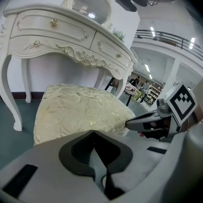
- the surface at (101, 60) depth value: 329 millimeters
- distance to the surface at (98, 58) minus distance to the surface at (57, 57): -125 millimeters
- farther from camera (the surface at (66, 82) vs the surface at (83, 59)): the surface at (66, 82)
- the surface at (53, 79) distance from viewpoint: 541 millimeters
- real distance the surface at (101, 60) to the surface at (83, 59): 120 millimeters
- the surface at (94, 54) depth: 285 millimeters
